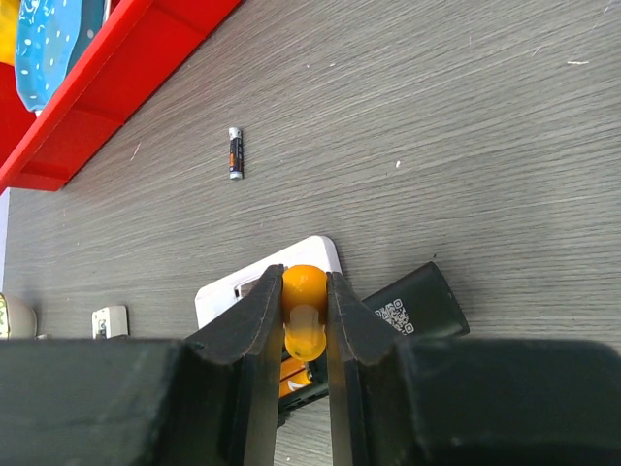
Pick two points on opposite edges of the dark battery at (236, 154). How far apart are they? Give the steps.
Physical size ≈ 4.3 cm
Opposite edges: (236, 127), (236, 180)
Size in the image = 180 - 127 = 53 px
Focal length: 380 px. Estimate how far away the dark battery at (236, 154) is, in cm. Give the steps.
Distance from the camera = focal length · physical size / size in the image = 380 · 4.3 / 53 = 30.8 cm
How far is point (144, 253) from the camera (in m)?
0.379
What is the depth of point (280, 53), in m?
0.291
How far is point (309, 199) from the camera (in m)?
0.262
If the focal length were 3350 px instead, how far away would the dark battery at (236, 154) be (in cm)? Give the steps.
Distance from the camera = focal length · physical size / size in the image = 3350 · 4.3 / 53 = 271.8 cm
